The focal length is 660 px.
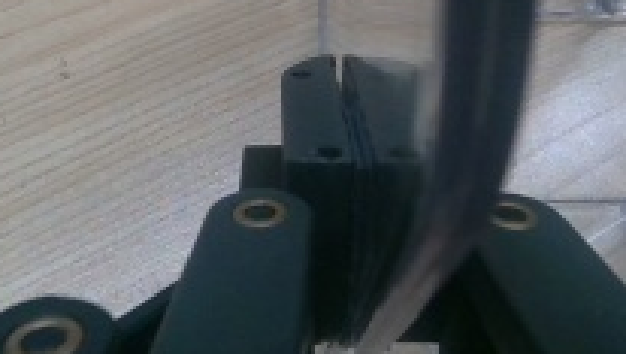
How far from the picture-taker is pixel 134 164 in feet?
0.562

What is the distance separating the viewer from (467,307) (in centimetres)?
7.8

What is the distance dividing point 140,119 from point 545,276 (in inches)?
5.13

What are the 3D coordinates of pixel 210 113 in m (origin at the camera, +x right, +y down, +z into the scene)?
(-0.028, -0.017, 0.177)

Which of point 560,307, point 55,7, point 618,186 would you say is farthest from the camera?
point 55,7

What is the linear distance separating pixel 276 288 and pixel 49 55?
0.471 feet

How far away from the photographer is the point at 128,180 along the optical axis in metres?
0.170

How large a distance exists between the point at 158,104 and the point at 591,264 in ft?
0.430

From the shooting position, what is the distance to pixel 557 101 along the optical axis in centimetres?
17.8

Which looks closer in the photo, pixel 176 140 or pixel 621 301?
pixel 621 301

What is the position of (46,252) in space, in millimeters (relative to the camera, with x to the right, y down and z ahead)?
(-66, 18, 163)

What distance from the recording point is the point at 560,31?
0.611 feet

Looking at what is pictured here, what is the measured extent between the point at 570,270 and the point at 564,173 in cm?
10.7

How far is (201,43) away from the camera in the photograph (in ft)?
0.606

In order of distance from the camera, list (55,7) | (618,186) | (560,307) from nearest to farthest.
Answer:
(560,307) → (618,186) → (55,7)

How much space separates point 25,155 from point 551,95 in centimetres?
14.2

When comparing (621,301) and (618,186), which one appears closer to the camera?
(621,301)

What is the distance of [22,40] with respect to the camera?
7.29 inches

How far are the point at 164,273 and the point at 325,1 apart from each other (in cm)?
8.9

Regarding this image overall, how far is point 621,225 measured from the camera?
6.51 inches

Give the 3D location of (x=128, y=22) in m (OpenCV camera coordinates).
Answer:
(-0.054, -0.045, 0.188)

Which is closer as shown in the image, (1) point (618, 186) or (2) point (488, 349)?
(2) point (488, 349)

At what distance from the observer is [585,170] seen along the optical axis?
171mm
